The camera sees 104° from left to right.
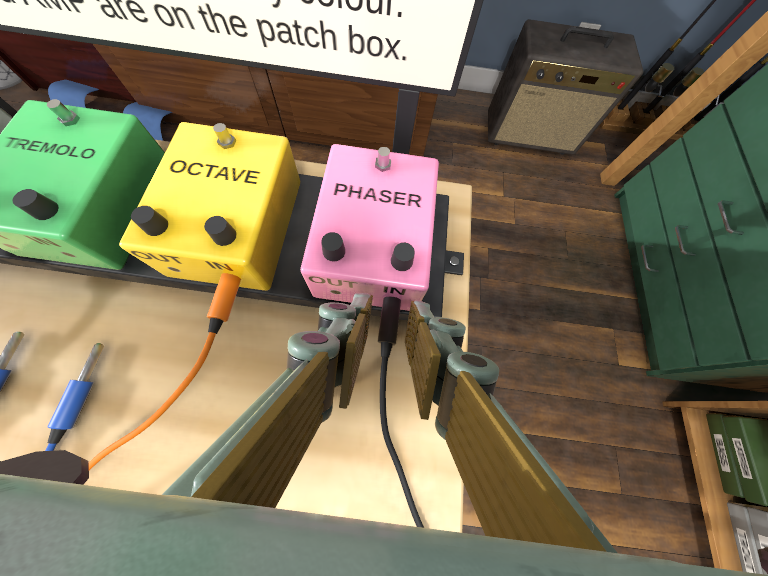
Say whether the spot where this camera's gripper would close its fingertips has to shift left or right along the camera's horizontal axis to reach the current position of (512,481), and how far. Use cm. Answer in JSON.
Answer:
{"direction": "right", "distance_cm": 2.9}

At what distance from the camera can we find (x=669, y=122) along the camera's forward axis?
1.081 meters

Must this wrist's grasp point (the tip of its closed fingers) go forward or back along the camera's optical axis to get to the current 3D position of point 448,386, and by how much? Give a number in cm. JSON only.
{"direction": "back", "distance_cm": 7.5}

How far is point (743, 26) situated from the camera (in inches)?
47.07

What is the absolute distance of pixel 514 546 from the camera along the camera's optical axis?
0.092 feet

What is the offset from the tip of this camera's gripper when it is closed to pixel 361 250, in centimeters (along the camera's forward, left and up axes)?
(1.5, 1.9, 5.4)

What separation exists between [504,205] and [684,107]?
62.9 cm

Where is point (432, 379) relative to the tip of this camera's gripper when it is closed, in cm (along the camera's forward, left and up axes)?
(-6.7, -1.8, -1.2)

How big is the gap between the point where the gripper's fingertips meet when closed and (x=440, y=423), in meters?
0.080

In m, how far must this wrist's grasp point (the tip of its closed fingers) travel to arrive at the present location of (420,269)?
0.047

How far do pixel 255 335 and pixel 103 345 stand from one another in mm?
120

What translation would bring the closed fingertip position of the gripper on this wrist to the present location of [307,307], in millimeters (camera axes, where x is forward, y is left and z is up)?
(78, 73, 9)

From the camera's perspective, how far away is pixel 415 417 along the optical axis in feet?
0.815

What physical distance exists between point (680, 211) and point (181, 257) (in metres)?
1.423

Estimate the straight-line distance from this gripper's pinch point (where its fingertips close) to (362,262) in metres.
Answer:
0.050

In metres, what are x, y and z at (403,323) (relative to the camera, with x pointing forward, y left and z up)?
(0.276, -0.018, -0.032)

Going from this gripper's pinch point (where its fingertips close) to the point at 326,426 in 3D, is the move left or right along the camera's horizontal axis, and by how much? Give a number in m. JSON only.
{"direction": "left", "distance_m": 0.049}

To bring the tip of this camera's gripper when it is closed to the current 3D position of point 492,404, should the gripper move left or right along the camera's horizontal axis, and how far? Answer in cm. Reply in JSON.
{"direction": "right", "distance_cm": 3.1}

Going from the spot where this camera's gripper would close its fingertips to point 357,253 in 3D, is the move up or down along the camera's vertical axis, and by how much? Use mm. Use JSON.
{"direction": "up", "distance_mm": 52}

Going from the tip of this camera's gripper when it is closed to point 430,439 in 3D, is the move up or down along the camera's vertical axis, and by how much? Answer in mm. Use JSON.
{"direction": "down", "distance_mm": 95}
